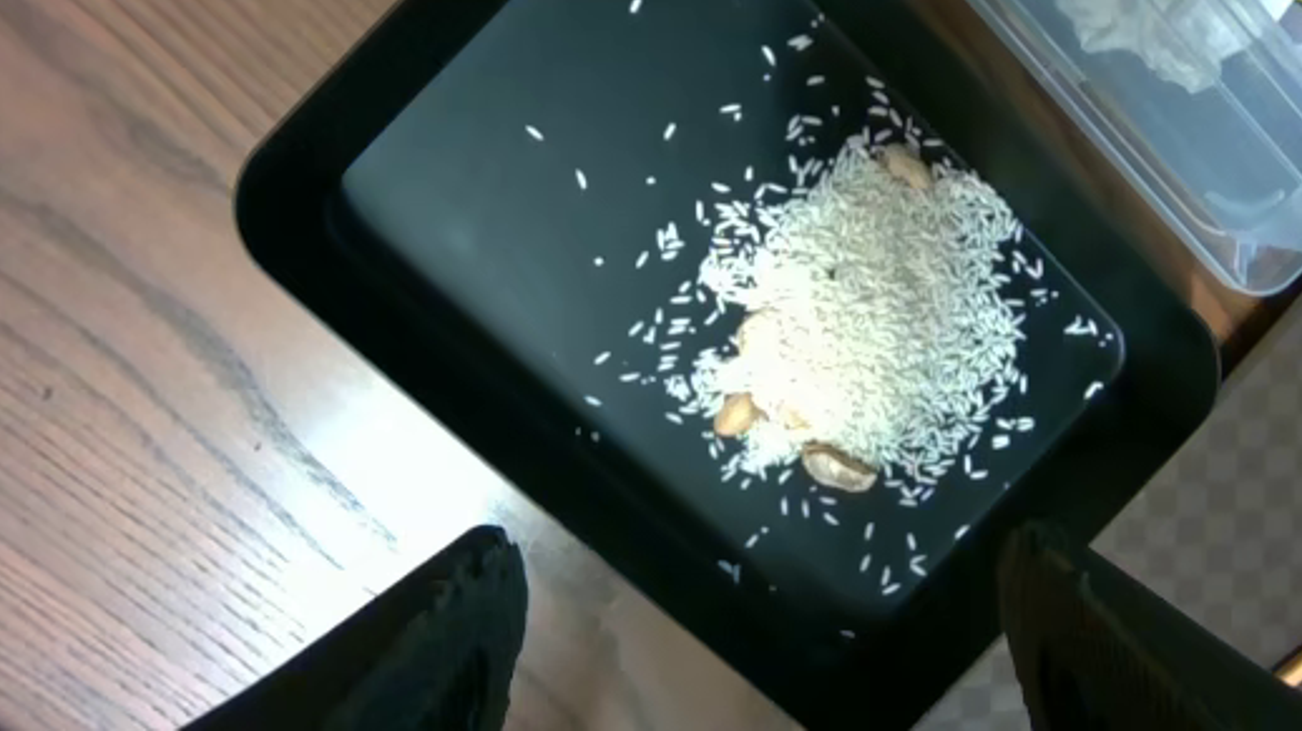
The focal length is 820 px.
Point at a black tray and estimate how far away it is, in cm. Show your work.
Pixel: (423, 224)
Opposite edges: (528, 494), (951, 58)
Size in pixels = sqrt((951 - 528)^2 + (494 - 58)^2) = 607 px
Actual size: about 20.1 cm
Depth = focal length * actual size / size in pixels = 820 * 20.1 / 607 = 27.2 cm
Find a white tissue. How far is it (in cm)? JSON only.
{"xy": [1147, 13], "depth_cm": 23.9}
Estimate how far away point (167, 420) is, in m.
0.27
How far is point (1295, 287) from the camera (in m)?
0.31
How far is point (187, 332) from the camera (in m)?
0.27
